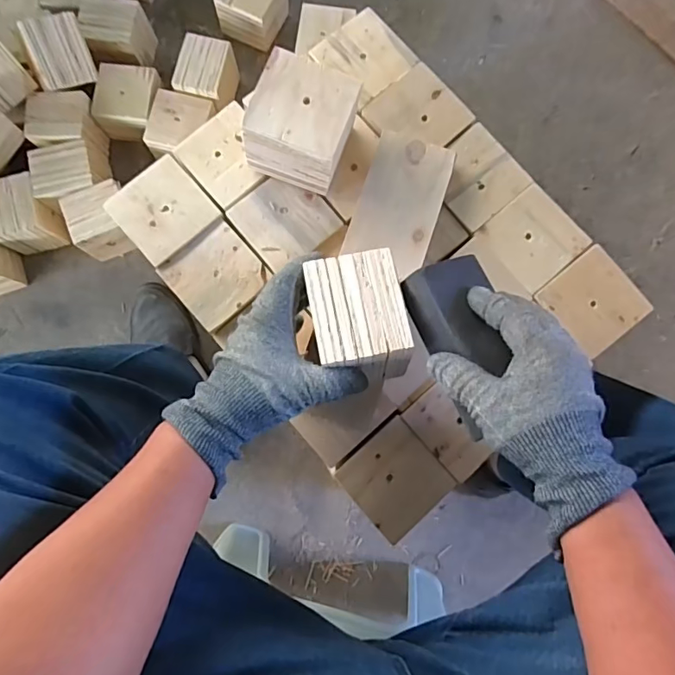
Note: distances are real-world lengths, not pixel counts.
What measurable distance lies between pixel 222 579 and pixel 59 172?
0.69 metres

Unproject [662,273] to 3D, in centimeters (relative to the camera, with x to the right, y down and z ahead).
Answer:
(55.2, -10.9, 83.7)

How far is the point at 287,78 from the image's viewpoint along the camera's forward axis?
467 millimetres

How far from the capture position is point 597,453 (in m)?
0.32

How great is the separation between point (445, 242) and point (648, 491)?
0.29m

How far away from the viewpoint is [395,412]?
50.5cm

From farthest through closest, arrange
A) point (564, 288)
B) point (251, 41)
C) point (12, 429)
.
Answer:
1. point (251, 41)
2. point (564, 288)
3. point (12, 429)

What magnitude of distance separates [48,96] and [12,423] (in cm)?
68.5

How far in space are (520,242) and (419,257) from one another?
115 mm

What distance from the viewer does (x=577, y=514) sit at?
0.31 meters

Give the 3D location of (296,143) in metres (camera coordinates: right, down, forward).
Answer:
(-0.038, -0.180, 0.457)

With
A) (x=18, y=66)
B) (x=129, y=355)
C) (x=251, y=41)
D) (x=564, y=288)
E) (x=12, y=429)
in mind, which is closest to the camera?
(x=12, y=429)

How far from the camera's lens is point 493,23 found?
0.90m

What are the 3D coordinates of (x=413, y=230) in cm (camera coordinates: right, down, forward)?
(7.9, -11.1, 51.1)

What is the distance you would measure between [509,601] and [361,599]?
1.420 ft

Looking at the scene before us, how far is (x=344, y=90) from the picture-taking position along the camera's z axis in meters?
0.47

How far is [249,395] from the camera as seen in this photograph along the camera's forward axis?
0.37 meters

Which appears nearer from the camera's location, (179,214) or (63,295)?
(179,214)

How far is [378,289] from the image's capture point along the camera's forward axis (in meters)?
0.40

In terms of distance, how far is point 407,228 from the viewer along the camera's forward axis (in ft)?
1.68

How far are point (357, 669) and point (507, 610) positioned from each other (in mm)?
125

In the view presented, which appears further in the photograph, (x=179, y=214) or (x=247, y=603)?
(x=179, y=214)

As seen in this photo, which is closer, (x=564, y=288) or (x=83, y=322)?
(x=564, y=288)
